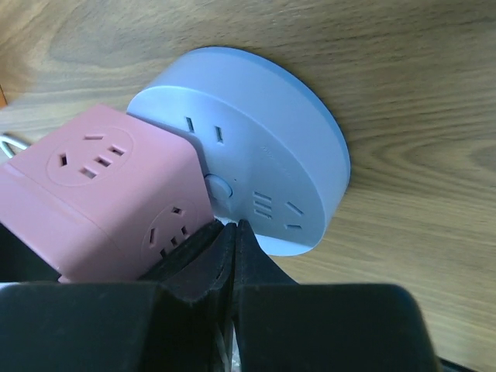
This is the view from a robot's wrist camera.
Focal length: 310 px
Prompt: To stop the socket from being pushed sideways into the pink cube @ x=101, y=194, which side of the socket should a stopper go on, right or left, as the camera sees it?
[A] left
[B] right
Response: A

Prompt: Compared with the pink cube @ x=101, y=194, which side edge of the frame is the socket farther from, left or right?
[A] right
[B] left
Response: B

